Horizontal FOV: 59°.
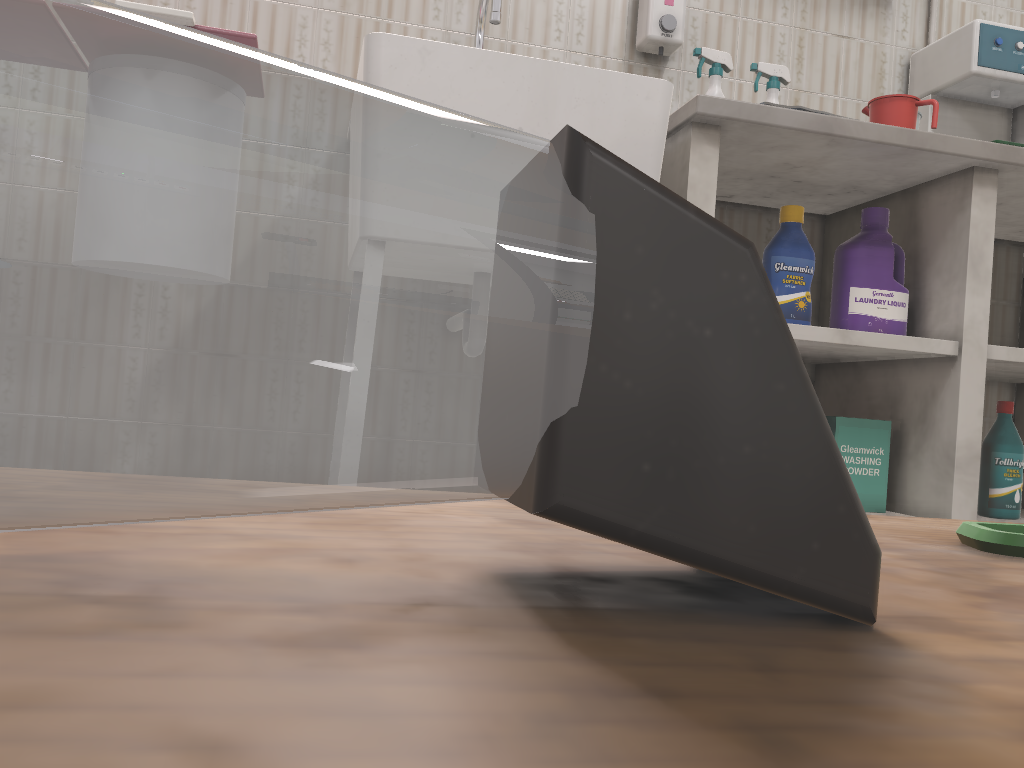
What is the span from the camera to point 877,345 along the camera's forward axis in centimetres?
180.2

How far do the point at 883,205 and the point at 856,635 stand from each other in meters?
2.186

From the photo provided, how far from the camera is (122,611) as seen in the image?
0.436ft

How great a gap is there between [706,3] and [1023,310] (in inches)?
47.57

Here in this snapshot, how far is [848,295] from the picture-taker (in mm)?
1922

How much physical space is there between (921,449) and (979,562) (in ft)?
5.992

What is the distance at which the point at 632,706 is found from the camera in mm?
107

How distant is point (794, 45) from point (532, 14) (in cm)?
70.4

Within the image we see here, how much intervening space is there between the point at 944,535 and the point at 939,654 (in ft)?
0.674

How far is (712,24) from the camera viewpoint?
2304 mm

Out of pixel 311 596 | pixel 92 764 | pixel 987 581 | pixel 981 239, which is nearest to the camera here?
pixel 92 764

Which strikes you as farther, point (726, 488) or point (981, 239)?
point (981, 239)

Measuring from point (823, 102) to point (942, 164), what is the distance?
0.596m

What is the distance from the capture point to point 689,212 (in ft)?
0.498

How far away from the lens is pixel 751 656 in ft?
0.442

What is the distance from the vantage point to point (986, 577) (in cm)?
23.4

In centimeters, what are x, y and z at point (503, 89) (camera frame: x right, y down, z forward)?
(-1.5, -50.5, 155.1)

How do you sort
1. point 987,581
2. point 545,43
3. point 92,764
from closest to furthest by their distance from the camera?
point 92,764, point 987,581, point 545,43

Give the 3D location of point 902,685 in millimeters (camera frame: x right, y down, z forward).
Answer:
(54, 42, 125)

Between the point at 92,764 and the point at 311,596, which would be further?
the point at 311,596

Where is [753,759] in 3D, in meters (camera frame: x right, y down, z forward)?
(0.025, 0.039, 0.093)

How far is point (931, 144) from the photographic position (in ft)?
5.829

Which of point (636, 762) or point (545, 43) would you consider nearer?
point (636, 762)
